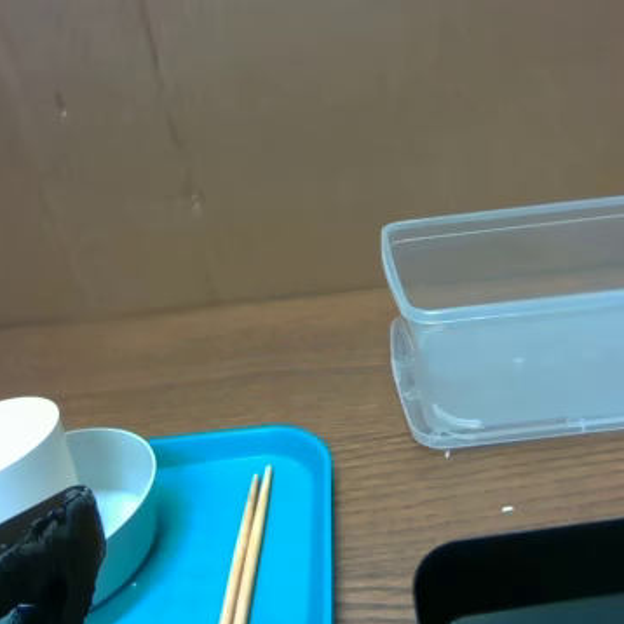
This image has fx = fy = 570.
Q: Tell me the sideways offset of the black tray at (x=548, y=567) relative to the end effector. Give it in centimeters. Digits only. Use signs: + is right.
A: +8.4
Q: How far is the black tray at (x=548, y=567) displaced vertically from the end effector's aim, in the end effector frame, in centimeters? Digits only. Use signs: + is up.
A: -14.8
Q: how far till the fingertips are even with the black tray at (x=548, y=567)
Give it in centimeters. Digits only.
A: 11.9
